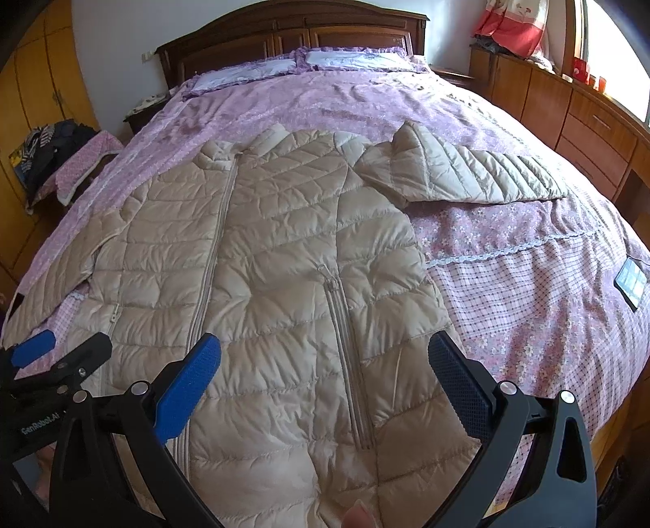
Query: How long would a straight line from the bed near column 528, row 284 to the spot at column 393, row 152 be, in cm? Leave out the unit.
Result: 23.8
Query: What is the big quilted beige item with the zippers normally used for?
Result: Keeping warm outdoors
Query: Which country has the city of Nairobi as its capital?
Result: Kenya
Query: Is the spot at column 126, row 226 or is the spot at column 538, row 273 the farther one from the camera?
Result: spot at column 126, row 226
Query: Is it the bed near column 528, row 284 or the spot at column 393, row 152 that's farther from the camera?
Result: spot at column 393, row 152
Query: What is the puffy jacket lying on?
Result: A bed
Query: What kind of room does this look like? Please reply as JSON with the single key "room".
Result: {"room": "bedroom"}
